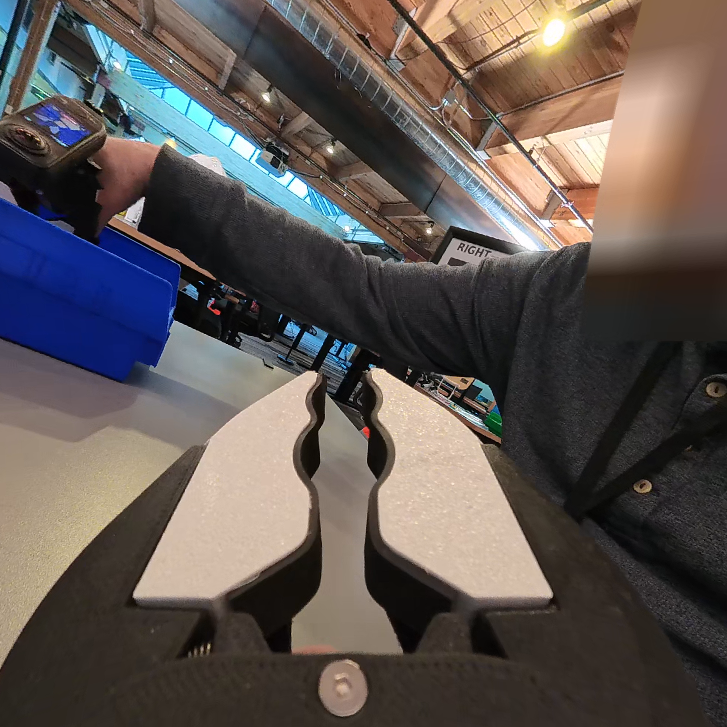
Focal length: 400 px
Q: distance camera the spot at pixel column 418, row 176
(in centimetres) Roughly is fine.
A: 457 cm
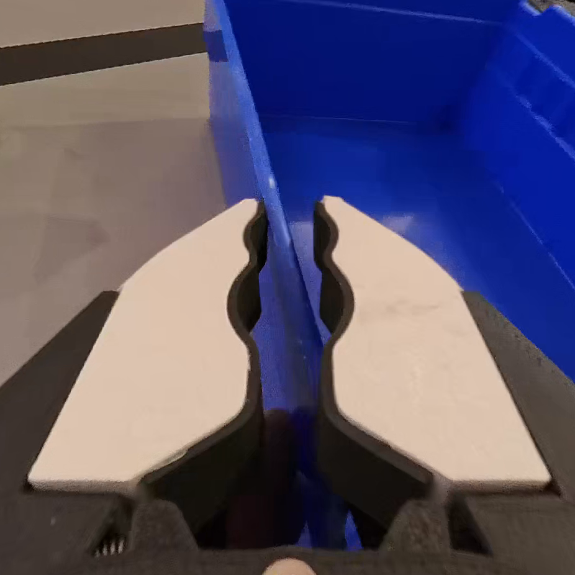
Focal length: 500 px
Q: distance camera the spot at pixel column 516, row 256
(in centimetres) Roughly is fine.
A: 28 cm
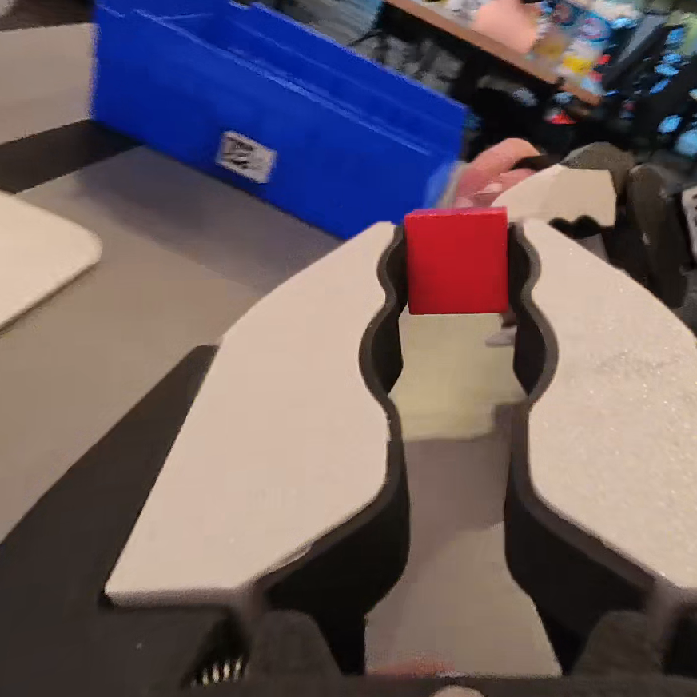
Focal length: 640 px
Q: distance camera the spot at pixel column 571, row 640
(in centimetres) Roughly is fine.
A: 30 cm
